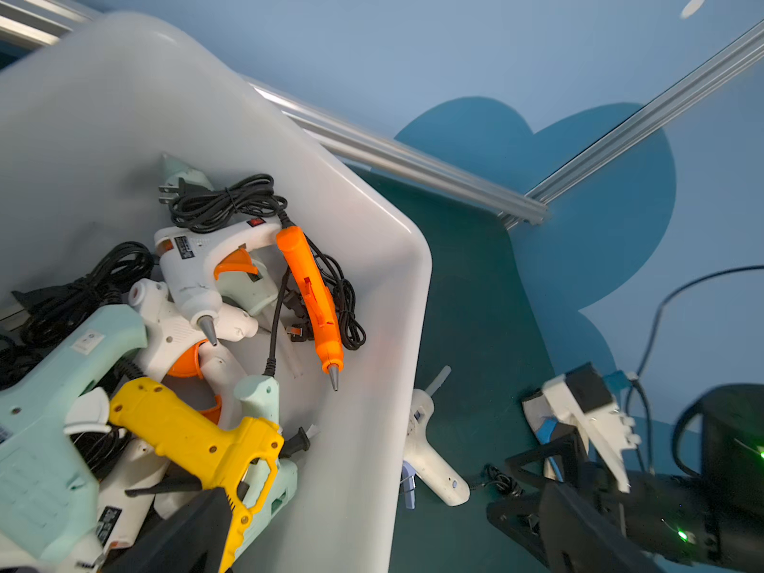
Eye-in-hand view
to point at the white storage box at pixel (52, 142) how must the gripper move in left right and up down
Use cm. left 20.5 cm and up 8.5 cm
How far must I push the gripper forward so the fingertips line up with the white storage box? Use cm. 15.5 cm
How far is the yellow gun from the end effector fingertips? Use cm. 16.7 cm
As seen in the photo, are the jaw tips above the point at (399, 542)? yes
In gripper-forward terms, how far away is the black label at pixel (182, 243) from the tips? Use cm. 19.0 cm
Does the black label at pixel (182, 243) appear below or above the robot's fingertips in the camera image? above
